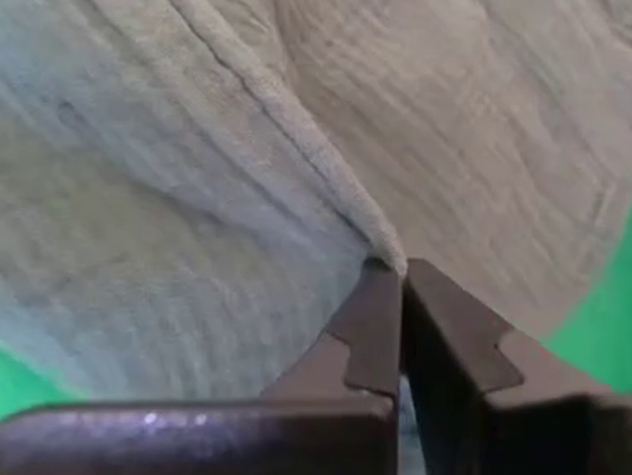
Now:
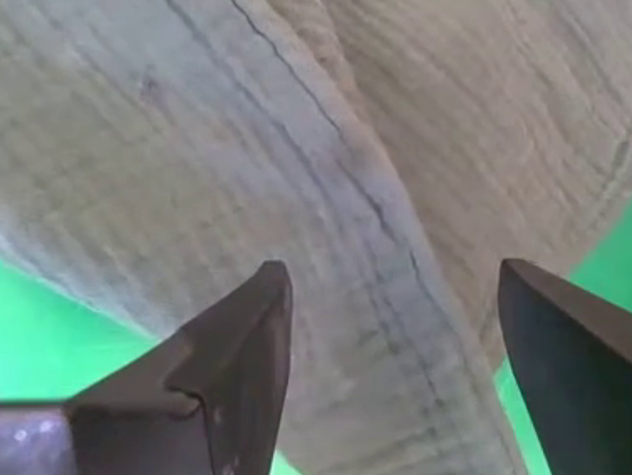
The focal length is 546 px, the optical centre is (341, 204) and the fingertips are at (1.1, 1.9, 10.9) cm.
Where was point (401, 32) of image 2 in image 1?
[374, 75]
